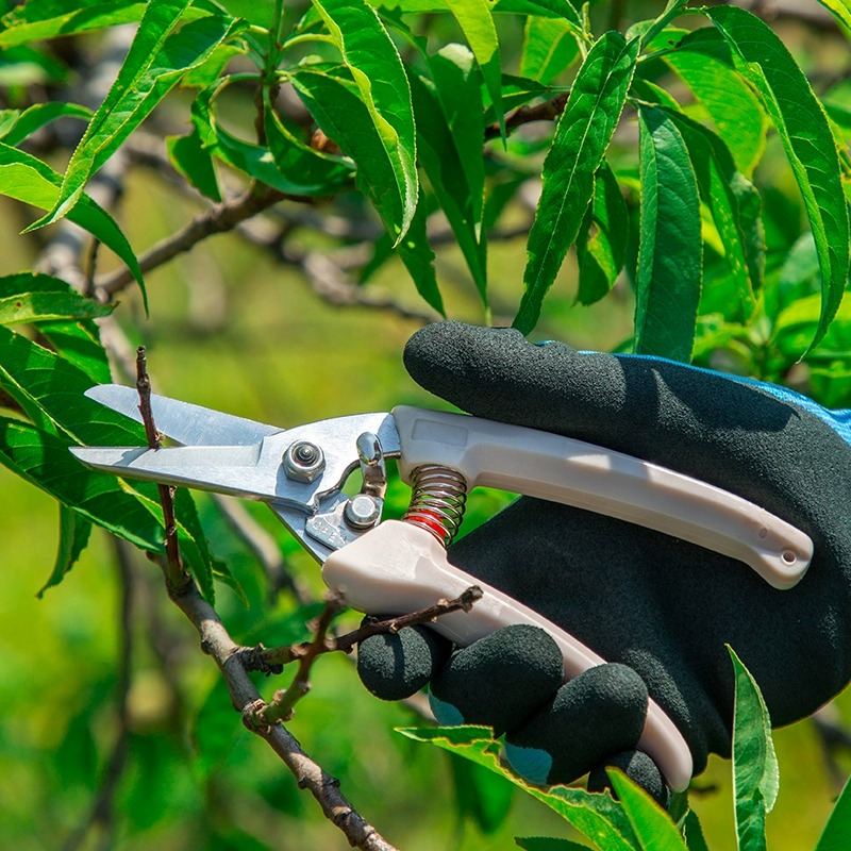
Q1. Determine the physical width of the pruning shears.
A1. 2.0 in

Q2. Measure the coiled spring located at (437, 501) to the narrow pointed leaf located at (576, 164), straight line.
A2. 3.7 in

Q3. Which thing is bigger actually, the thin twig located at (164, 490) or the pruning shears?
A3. the pruning shears

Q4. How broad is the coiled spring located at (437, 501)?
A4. 0.6 in

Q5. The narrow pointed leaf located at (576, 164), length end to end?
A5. 3.2 in

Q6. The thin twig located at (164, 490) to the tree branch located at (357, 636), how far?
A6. 2.7 in

